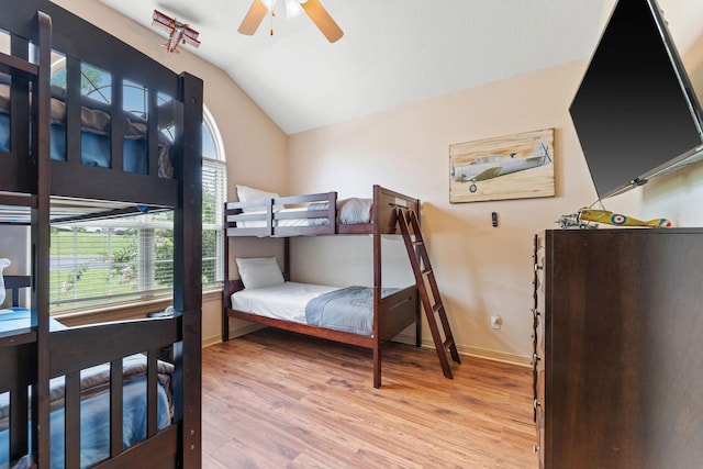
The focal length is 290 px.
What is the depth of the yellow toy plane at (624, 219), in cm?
116.0
